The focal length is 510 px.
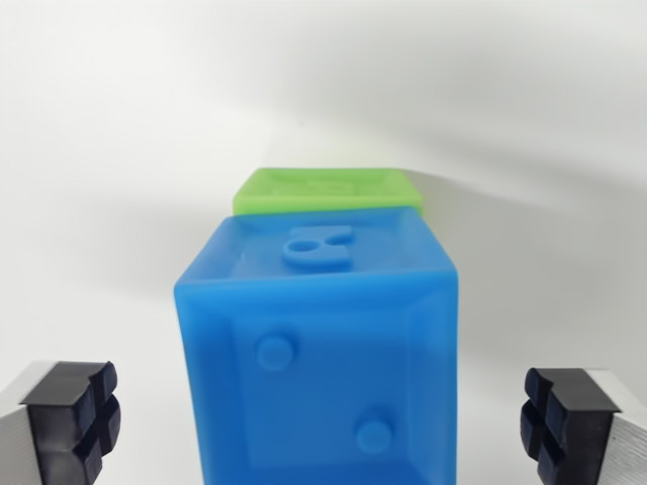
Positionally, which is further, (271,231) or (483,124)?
(483,124)

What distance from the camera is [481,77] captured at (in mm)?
189

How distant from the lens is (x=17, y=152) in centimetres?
19.8

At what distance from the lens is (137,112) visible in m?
0.194

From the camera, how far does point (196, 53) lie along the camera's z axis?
7.38 inches

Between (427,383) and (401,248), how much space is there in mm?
29

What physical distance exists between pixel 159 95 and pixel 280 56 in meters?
0.048

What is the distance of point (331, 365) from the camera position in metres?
0.102

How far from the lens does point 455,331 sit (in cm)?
10.1

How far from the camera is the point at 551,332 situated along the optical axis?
22.0cm

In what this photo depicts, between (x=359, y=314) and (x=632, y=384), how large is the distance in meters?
0.187

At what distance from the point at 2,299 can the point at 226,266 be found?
0.162 m

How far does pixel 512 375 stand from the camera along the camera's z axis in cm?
22.6

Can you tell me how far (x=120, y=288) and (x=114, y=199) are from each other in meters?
0.038

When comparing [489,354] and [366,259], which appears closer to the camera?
[366,259]

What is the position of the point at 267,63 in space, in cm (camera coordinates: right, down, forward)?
(-2.4, -6.6, 18.8)

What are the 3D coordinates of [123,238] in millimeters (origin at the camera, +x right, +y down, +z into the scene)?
(-84, -2, 208)

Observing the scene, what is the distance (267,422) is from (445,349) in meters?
0.039

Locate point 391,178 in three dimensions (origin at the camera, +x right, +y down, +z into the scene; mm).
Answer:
(22, -24, 187)

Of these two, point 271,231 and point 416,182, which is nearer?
point 271,231

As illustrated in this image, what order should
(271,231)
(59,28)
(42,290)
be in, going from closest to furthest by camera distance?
(271,231), (59,28), (42,290)

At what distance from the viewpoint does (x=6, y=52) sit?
18.8 centimetres

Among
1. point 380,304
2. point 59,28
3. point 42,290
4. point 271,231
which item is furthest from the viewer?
point 42,290
